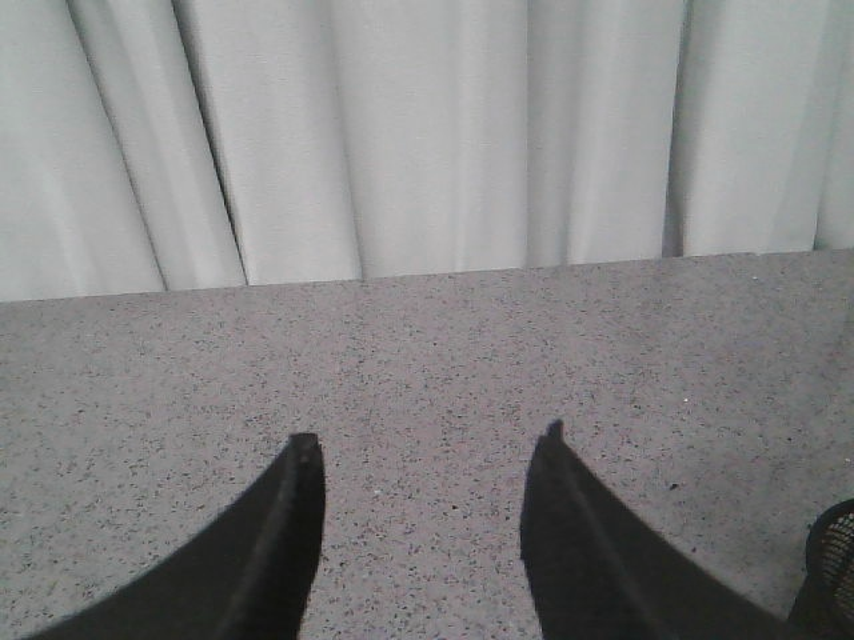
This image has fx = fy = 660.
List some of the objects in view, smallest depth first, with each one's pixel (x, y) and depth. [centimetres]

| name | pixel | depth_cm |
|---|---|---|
| black mesh cup | [823, 607] | 24.1 |
| white curtain | [146, 144] | 53.5 |

